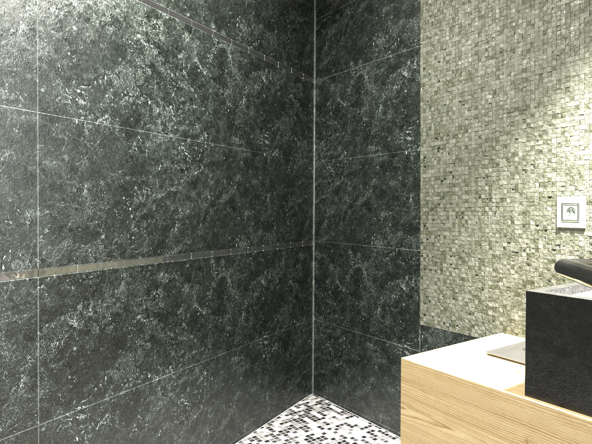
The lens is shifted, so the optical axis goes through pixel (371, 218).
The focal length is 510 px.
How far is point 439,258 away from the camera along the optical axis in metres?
2.64

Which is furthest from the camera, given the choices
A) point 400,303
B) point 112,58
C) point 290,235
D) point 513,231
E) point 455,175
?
point 290,235

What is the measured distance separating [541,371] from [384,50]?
2099 millimetres

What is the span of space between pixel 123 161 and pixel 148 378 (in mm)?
952

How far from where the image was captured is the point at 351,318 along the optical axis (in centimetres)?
322

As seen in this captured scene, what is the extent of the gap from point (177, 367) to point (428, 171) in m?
1.58

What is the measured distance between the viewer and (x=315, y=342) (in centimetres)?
353

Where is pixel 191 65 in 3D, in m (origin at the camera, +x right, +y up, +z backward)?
(-0.87, 0.74, -2.44)

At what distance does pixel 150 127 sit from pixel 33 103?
0.50m

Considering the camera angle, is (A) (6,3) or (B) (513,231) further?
(B) (513,231)

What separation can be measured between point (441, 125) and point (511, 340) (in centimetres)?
113

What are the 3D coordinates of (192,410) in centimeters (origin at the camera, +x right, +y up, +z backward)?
(-88, -94, -247)

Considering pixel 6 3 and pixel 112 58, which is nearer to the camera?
pixel 6 3

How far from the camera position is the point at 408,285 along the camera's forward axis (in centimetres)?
282

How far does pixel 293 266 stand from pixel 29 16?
198 cm

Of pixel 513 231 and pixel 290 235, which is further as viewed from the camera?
pixel 290 235

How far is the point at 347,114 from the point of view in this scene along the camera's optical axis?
324 cm

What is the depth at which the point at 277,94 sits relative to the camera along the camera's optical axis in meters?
3.11

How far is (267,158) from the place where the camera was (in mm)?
3021

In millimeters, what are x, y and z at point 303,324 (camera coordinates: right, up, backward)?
(-463, -724, -3435)

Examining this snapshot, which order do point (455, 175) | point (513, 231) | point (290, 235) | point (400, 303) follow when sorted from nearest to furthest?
point (513, 231) < point (455, 175) < point (400, 303) < point (290, 235)

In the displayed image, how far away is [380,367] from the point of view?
3003 mm

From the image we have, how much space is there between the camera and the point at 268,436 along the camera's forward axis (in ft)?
9.43
